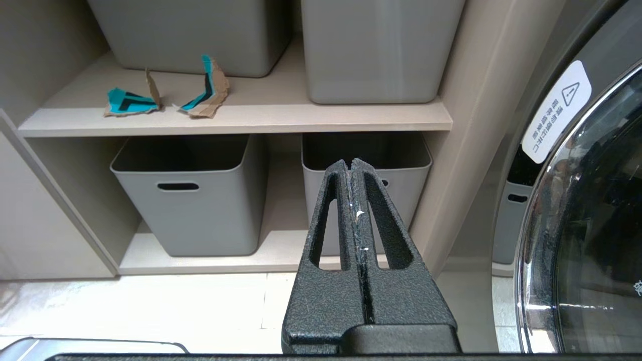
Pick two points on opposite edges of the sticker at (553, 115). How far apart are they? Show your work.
True span ~ 9.8 cm
Edge pixels: (526, 154), (585, 73)
Span in the image = sqrt((585 - 526)**2 + (154 - 73)**2) = 100 px
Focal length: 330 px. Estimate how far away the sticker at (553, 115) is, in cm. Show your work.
Depth = focal length * true span / span in the image = 330 * 9.8 / 100 = 32.3 cm
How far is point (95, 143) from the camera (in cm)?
70.4
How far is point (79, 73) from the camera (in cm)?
66.4
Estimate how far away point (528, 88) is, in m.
0.375
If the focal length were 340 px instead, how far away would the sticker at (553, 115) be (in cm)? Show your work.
Depth = focal length * true span / span in the image = 340 * 9.8 / 100 = 33.3 cm
